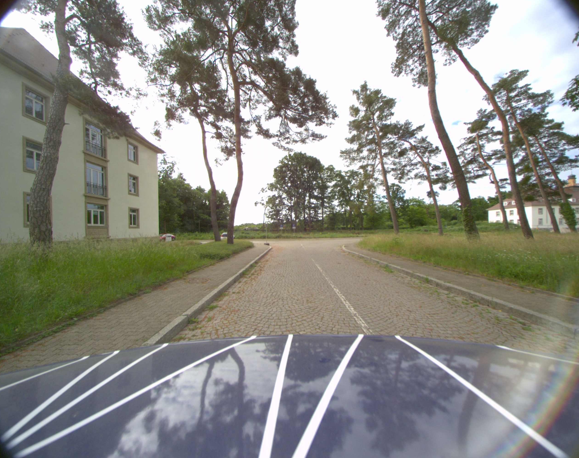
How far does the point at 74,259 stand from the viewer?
503 centimetres

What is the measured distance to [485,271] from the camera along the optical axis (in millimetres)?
6349

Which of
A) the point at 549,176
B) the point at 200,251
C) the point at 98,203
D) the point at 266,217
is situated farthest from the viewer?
the point at 266,217

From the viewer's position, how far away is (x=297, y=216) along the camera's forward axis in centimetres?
6985

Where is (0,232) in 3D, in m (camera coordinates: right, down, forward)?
(-16.73, 0.20, 12.18)

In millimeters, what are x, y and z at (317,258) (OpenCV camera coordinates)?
(1661, 1774, 12378)

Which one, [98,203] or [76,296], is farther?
[98,203]

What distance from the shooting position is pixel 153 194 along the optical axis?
84.1ft

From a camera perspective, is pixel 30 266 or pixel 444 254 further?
pixel 444 254

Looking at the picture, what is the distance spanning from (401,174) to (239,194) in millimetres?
25713

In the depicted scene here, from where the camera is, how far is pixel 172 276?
21.7 feet

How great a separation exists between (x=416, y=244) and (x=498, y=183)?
122 ft

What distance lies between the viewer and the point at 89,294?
443 centimetres

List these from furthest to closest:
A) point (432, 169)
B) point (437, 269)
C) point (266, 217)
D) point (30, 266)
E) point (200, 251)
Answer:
1. point (266, 217)
2. point (432, 169)
3. point (200, 251)
4. point (437, 269)
5. point (30, 266)

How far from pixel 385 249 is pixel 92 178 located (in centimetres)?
2419

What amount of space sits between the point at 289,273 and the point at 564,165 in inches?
2020

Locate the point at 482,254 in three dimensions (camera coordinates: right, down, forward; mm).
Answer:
(7101, 946, 7610)

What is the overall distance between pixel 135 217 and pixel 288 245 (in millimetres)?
17038

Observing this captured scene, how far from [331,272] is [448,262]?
14.8 ft

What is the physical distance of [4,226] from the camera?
12.3 metres

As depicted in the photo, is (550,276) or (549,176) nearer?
(550,276)

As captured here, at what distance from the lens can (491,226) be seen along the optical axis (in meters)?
51.2

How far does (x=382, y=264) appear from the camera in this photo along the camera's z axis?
9491mm
